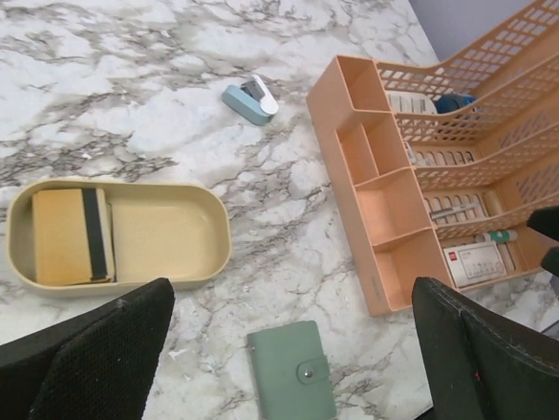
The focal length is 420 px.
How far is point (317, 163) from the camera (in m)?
0.566
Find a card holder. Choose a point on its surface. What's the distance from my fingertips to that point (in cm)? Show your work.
Where the fingertips would meet: at (292, 286), depth ≈ 14.9 cm
Card holder: at (290, 363), depth ≈ 43.7 cm
Forward = object depth − fingertip depth = 43.7 − 14.9 = 28.8 cm
Right of the fingertips ≈ -1.6 cm
Down from the fingertips ≈ 11.7 cm
Distance = √(forward² + right² + down²) = √(28.8² + (-1.6)² + 11.7²) = 31.1 cm
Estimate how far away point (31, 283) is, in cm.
32.9
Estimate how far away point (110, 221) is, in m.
0.404
